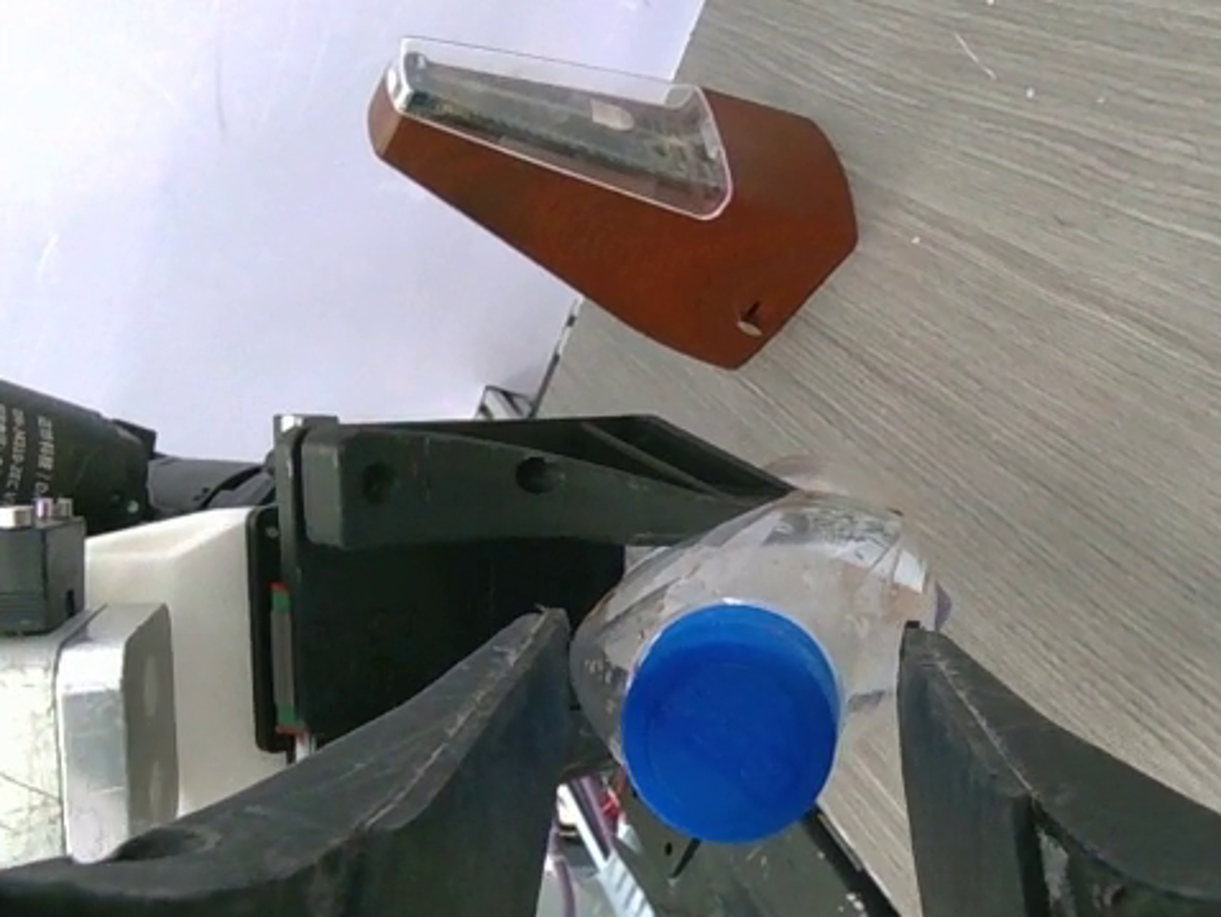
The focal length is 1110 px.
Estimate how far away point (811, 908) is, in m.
0.45
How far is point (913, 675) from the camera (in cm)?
12.5
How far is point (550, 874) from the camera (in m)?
0.61
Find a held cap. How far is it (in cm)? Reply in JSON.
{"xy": [734, 719], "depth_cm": 14.5}
